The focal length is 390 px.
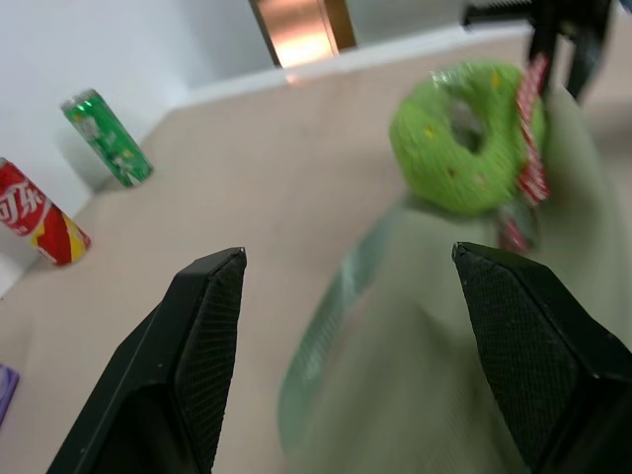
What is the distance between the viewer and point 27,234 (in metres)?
0.468

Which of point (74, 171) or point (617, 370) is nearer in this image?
point (617, 370)

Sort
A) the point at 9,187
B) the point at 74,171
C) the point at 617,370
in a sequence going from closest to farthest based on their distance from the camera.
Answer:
the point at 617,370
the point at 9,187
the point at 74,171

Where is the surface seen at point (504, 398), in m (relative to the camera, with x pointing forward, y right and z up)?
(0.076, 0.037, -0.031)

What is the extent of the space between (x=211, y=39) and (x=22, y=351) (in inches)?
31.59

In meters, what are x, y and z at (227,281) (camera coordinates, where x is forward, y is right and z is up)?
(0.085, -0.019, -0.009)

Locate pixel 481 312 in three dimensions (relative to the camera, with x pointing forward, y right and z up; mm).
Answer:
(88, 37, -17)

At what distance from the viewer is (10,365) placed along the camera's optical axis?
1.343 feet

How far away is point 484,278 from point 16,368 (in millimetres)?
491

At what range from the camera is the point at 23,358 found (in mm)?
411

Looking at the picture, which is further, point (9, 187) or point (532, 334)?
point (9, 187)

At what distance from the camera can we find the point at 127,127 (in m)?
0.707

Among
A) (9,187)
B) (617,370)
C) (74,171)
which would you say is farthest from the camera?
(74,171)

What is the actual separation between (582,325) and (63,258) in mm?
568

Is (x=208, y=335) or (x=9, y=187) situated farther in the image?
(x=9, y=187)

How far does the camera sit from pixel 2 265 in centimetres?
51.5

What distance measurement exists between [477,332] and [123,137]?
60.2 centimetres

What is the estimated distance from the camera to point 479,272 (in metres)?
0.090

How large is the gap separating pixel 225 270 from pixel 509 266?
2.31 inches

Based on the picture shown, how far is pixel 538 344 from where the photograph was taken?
66 mm

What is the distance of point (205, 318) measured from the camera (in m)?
0.070

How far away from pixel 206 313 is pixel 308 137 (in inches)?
19.14

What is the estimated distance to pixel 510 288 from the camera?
0.247 feet
